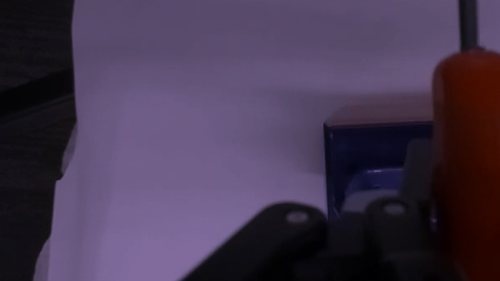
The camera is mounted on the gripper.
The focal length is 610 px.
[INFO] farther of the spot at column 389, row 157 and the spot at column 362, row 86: The spot at column 362, row 86
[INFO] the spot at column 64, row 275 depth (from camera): 327 millimeters
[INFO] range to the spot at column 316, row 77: 317 millimeters
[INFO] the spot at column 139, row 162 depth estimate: 322 millimeters
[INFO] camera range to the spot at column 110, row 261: 325 millimeters
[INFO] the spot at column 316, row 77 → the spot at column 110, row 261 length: 142 millimeters
